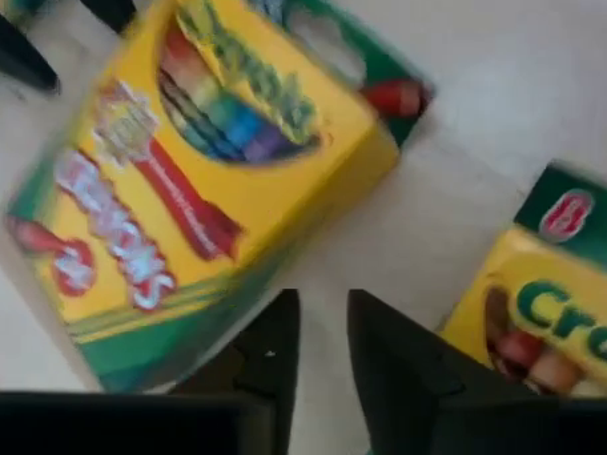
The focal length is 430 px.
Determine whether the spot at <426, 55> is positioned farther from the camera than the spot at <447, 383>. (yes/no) Yes
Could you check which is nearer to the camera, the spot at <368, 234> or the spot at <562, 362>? The spot at <562, 362>
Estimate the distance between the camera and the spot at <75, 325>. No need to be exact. 5 inches
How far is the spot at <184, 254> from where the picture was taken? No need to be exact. 4 inches
